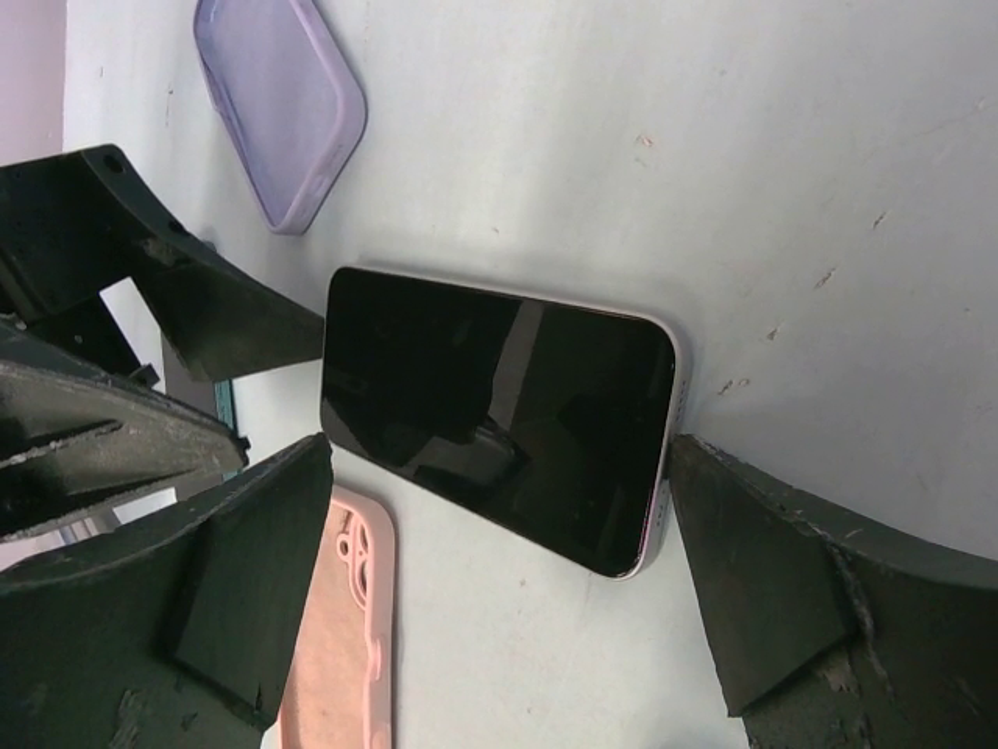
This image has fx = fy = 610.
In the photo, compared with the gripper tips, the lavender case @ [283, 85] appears higher.
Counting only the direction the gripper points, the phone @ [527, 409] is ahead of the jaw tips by 0.027m.
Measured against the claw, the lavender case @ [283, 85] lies left.
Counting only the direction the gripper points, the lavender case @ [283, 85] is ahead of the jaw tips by 0.183m.
